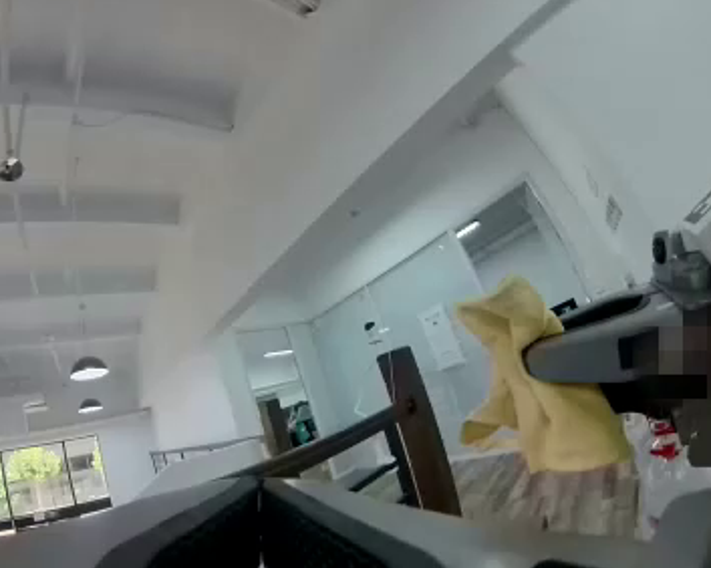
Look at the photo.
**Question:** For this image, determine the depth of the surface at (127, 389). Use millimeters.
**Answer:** 4738 millimeters

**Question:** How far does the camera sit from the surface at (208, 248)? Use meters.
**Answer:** 2.743 meters

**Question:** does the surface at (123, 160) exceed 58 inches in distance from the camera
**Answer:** yes

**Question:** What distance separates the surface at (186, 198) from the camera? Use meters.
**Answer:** 3.069 meters

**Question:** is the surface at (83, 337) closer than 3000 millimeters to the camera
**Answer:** no

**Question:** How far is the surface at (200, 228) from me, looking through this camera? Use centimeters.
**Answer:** 285.0 centimeters

